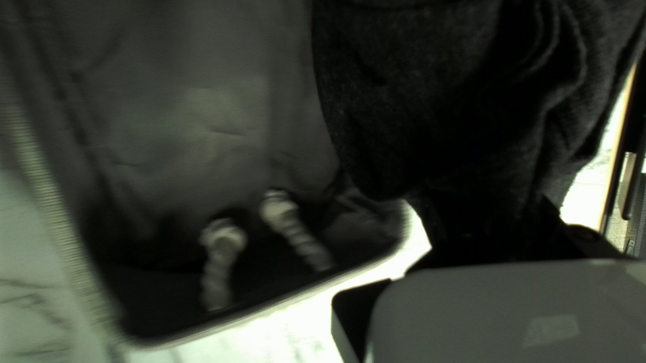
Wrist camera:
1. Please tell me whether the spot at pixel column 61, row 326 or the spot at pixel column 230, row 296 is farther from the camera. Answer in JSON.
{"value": "spot at pixel column 61, row 326"}
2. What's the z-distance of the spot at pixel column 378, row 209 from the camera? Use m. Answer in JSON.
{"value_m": 0.262}
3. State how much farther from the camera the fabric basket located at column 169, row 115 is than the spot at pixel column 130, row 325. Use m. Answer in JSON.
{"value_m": 0.078}
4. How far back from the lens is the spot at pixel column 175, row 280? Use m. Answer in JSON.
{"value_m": 0.263}
